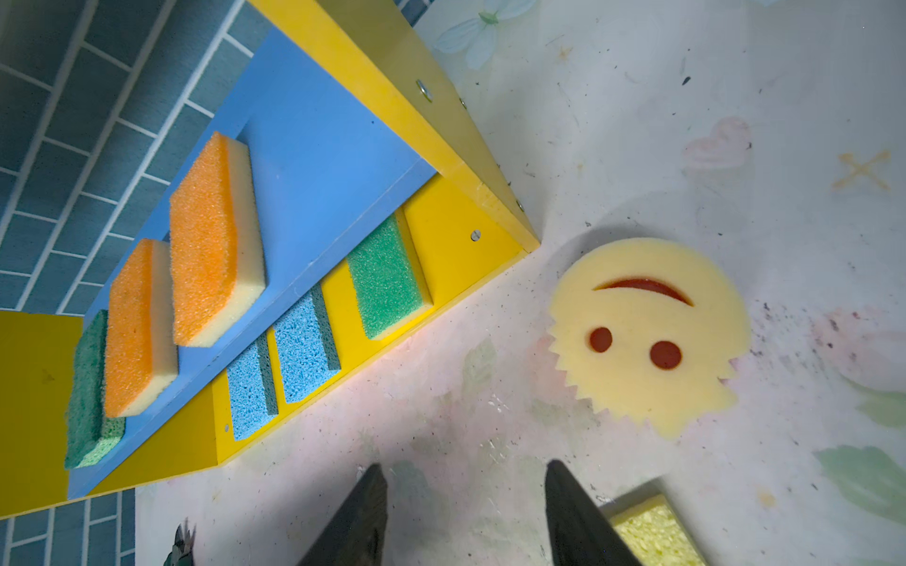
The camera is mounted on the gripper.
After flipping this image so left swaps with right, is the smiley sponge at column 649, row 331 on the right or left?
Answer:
Left.
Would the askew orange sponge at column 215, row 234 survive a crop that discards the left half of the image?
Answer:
No.
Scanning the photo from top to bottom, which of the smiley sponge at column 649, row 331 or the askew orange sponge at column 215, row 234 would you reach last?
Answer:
The smiley sponge.
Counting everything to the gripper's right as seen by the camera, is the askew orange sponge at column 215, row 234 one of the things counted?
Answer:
No.
